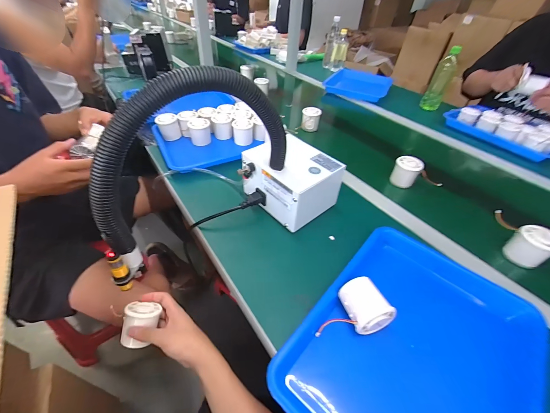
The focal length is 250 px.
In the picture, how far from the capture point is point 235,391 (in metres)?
0.356

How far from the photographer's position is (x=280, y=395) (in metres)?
0.271

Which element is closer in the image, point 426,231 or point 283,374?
point 283,374

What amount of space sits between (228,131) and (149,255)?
71.5cm

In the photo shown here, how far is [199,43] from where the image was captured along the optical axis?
3.096ft

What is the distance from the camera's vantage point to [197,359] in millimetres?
371

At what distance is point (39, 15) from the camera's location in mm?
938

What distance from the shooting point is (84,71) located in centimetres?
100.6

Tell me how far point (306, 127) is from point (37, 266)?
80.3 centimetres

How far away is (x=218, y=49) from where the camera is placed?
6.108 feet

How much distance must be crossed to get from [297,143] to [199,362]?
1.409 ft

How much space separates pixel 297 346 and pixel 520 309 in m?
0.323

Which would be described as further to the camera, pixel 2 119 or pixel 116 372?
pixel 116 372

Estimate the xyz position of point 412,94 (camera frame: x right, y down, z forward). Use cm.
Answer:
(61.0, -49.7, 109.2)

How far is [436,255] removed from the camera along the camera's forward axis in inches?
16.64

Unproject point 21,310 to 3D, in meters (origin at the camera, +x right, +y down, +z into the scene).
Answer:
(-0.624, 0.256, 0.607)

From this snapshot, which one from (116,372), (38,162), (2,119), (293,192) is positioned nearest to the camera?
(293,192)

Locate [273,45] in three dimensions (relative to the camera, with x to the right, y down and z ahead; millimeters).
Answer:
(-7, -976, 1492)

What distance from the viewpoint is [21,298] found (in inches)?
23.42

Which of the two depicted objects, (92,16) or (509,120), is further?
(92,16)

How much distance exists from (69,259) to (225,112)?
0.565m

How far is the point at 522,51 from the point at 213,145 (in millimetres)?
1215

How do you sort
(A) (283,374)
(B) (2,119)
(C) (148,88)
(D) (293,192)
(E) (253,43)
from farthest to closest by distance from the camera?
(E) (253,43) > (B) (2,119) > (D) (293,192) > (A) (283,374) > (C) (148,88)
